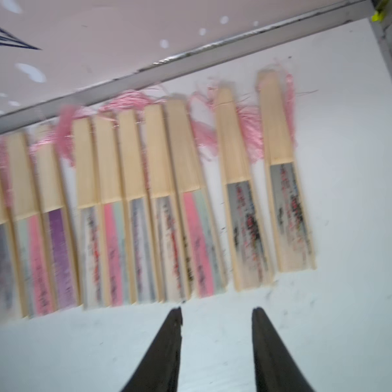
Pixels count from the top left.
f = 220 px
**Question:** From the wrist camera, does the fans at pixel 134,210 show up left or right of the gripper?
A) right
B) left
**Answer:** B) left

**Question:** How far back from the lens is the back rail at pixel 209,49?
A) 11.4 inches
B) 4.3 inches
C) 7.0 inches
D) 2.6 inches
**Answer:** A) 11.4 inches

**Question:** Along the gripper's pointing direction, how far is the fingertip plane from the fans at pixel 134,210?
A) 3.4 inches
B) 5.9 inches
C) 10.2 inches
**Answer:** B) 5.9 inches

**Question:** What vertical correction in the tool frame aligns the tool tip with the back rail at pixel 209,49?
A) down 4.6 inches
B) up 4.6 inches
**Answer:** B) up 4.6 inches

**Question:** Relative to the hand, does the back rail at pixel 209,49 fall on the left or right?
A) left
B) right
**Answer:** A) left

